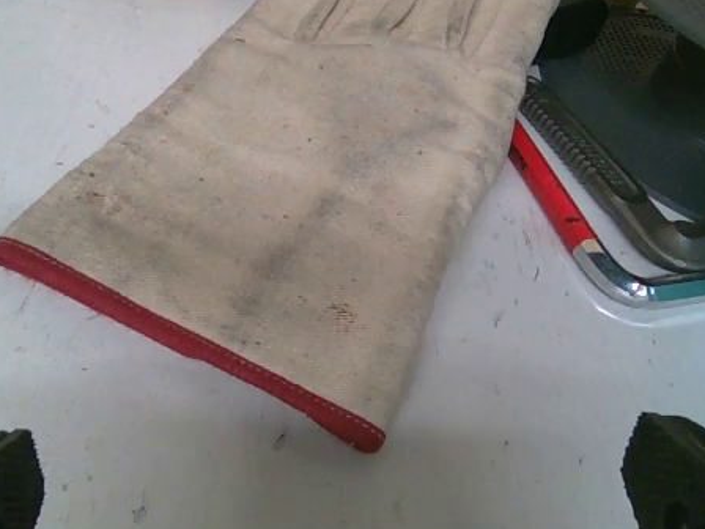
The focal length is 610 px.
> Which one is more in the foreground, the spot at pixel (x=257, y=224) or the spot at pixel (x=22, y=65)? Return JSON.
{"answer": "spot at pixel (x=257, y=224)"}
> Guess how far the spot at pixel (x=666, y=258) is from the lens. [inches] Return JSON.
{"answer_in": 9.4}
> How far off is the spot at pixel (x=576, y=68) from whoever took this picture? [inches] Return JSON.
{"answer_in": 12.7}
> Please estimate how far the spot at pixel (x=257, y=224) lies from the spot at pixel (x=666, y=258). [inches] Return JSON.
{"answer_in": 6.1}
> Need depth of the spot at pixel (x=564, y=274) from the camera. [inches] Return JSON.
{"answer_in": 9.2}
